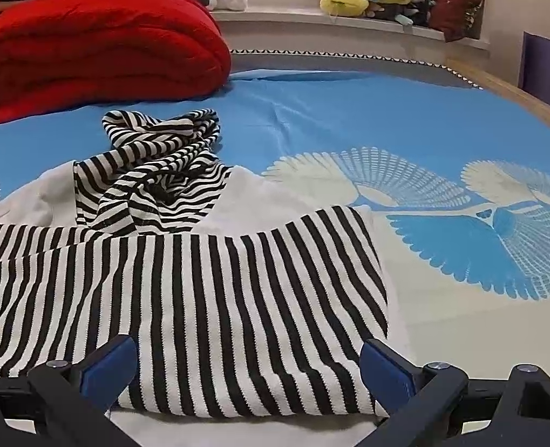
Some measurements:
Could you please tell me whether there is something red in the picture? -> Yes, there is.
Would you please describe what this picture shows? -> A black-and-white striped garment lies spread out on a bed with a blue and pale patterned sheet, with a red folded quilt behind it and two gripper fingers in the foreground.
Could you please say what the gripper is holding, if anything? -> It doesn't appear to be holding anything.
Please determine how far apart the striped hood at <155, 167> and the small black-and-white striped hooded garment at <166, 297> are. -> ~20.0 cm
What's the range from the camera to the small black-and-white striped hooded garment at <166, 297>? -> ~30.0 cm
